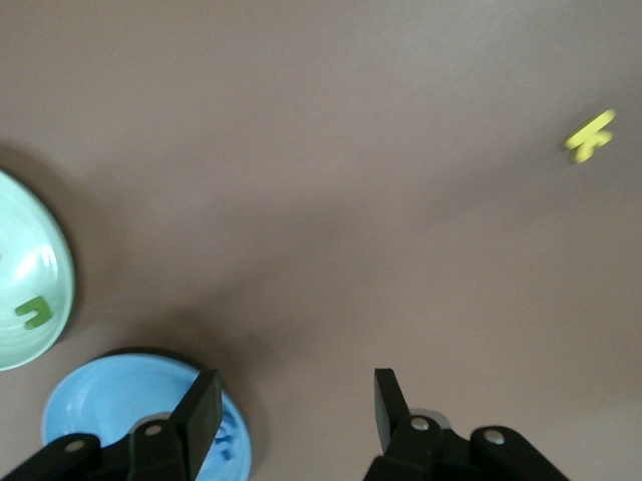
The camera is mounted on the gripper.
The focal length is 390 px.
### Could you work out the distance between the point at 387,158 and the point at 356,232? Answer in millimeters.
I get 65 millimeters.

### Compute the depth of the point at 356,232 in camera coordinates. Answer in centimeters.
It's 32.4 centimeters away.

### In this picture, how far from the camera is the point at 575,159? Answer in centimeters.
It's 30.0 centimeters away.

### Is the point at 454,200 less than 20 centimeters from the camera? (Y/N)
N

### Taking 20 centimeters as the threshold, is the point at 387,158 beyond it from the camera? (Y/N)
Y

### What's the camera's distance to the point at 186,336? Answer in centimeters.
That's 35.8 centimeters.

